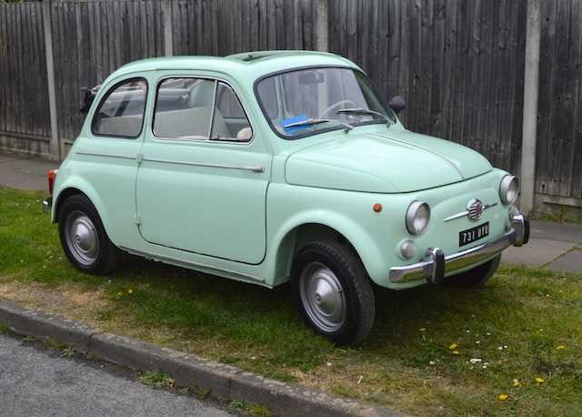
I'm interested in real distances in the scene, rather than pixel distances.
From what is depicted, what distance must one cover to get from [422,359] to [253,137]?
1.88 metres

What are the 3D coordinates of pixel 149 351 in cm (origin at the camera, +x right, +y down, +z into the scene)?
(-93, 94, 541)

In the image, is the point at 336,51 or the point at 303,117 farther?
the point at 336,51

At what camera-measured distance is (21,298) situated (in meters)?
6.66

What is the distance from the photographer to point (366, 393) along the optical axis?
15.5ft

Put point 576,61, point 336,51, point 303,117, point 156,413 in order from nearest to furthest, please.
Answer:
1. point 156,413
2. point 303,117
3. point 576,61
4. point 336,51

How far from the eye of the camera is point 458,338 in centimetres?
547

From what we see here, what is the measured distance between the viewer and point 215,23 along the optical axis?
11023mm

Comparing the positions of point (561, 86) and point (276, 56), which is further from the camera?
point (561, 86)

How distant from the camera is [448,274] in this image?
523 cm

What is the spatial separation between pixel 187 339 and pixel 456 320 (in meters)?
1.89

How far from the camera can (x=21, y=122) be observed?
13867 mm

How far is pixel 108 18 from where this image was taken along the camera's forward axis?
484 inches

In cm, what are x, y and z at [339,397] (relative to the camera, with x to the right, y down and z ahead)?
(28, 107, 468)

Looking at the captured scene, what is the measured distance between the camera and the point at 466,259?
5.28 metres

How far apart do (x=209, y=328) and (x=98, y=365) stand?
0.79m

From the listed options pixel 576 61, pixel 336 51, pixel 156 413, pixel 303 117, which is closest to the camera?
pixel 156 413

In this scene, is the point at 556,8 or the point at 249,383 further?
the point at 556,8

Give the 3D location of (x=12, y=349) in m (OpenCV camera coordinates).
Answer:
(-2.02, 1.02, 5.95)

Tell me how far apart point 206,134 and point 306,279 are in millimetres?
1351

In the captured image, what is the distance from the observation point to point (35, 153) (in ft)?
45.1

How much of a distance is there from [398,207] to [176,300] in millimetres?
2225

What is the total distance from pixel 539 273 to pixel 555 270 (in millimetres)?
197
